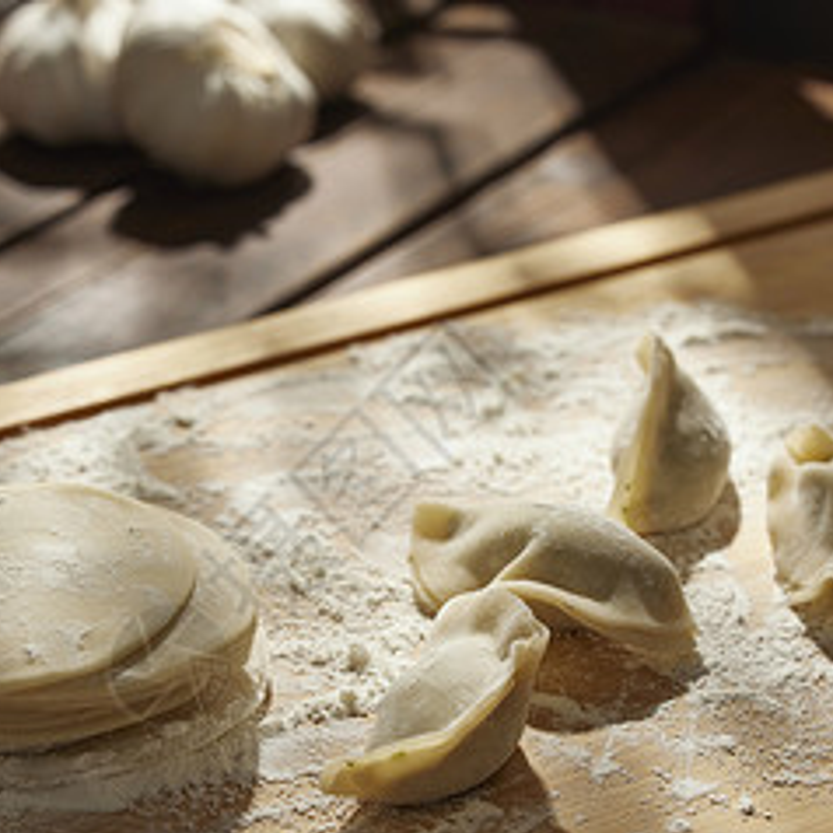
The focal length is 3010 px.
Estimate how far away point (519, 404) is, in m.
0.667
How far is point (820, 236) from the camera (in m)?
0.730
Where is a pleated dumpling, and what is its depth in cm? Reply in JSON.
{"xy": [554, 568], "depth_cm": 59.3}
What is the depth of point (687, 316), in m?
0.695
